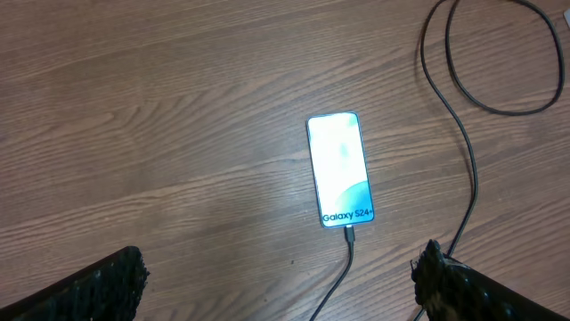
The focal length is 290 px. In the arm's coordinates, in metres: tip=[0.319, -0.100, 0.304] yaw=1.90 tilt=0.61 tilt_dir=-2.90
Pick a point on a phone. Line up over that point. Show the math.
Phone: at (335, 135)
Where the gripper would land: (270, 219)
Gap right in the image ≈ 0.090 m
Gap up in the image ≈ 0.118 m
Image right, in the arm's axes = (cos(yaw), sin(yaw)) = (cos(1.90), sin(1.90)) = (-0.323, 0.946)
Image up, in the arm's axes = (-sin(yaw), cos(yaw)) = (-0.946, -0.323)
Move = gap right × image right + gap up × image up = 0.090 × (-0.323, 0.946) + 0.118 × (-0.946, -0.323) = (-0.141, 0.047) m
New position = tip + move = (0.319, -0.100) + (-0.141, 0.047) = (0.178, -0.053) m
Distance to move = √((-0.141)² + 0.047²) = 0.149 m
Already lined up (within 0.02 m)? 0.149 ≥ 0.02, so no
